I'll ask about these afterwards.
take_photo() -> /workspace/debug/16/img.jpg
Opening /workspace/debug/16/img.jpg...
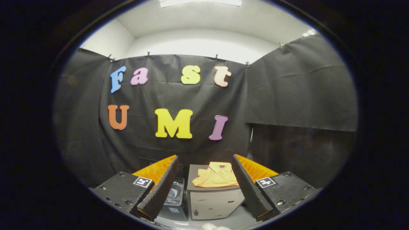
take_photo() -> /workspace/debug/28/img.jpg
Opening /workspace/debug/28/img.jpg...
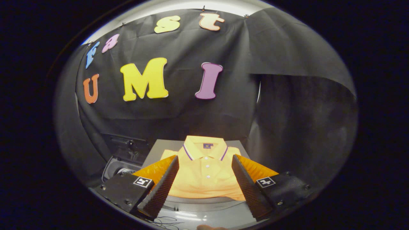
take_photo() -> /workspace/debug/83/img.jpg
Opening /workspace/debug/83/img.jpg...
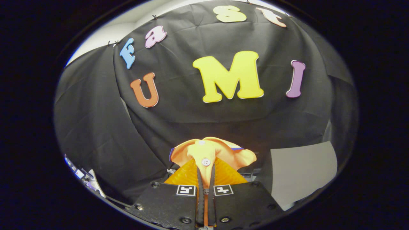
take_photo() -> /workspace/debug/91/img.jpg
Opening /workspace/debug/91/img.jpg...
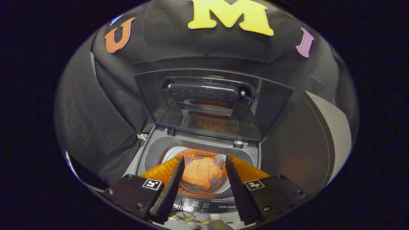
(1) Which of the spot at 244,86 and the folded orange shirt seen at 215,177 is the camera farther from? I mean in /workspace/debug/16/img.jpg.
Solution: spot at 244,86
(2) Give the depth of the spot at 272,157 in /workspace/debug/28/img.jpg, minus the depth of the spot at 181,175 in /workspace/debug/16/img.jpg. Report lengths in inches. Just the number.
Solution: -5.0
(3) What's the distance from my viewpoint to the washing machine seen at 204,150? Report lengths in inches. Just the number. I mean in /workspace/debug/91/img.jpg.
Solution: 12.4
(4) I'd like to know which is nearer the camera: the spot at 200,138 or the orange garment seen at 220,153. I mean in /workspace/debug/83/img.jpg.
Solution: orange garment seen at 220,153
